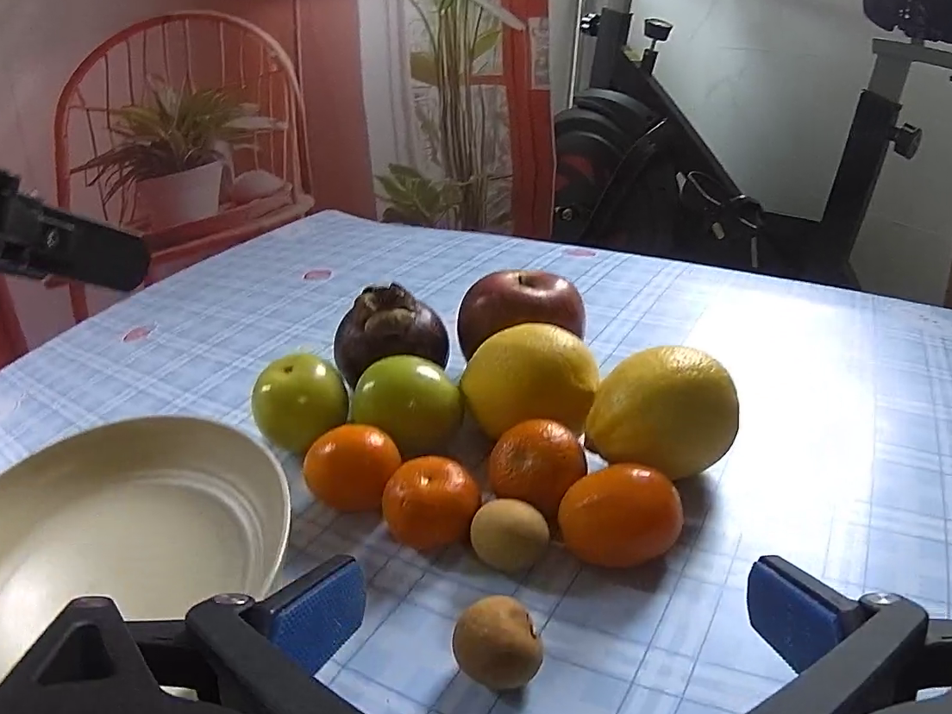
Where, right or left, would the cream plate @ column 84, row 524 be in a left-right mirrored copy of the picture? right
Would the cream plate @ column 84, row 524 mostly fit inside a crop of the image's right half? no
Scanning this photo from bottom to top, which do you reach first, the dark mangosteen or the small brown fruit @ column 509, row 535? the small brown fruit
